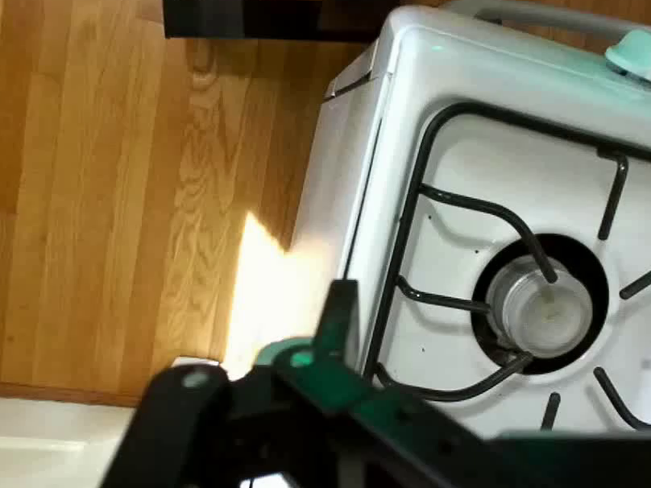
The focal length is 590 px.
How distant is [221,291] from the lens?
920 mm

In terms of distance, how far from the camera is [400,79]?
1.085 feet

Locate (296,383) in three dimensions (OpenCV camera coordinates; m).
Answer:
(-0.005, 0.025, 0.109)

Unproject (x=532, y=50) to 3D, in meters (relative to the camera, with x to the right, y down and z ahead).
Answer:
(0.130, -0.122, 0.358)

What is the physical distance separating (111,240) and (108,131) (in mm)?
154

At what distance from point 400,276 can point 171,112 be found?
0.61 meters

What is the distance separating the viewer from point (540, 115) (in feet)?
1.11

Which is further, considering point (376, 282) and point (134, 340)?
point (134, 340)

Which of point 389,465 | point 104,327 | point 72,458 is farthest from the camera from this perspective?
point 104,327

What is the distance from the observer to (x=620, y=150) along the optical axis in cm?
34.4

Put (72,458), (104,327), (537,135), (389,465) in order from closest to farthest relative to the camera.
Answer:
(389,465) < (537,135) < (72,458) < (104,327)

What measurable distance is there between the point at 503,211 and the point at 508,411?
5.49 inches

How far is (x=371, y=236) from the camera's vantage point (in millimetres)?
343

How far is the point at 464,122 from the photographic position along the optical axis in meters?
0.34

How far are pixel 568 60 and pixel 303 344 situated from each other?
1.034 feet

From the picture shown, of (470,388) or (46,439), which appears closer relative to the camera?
(470,388)

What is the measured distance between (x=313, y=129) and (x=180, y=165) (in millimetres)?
195

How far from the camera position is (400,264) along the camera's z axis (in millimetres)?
346

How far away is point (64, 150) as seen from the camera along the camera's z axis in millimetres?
868

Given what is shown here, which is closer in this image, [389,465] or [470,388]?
[389,465]

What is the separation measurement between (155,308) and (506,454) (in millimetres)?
885

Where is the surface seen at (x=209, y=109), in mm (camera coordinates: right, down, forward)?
(-161, -191, 867)

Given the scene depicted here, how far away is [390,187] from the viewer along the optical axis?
0.34 metres
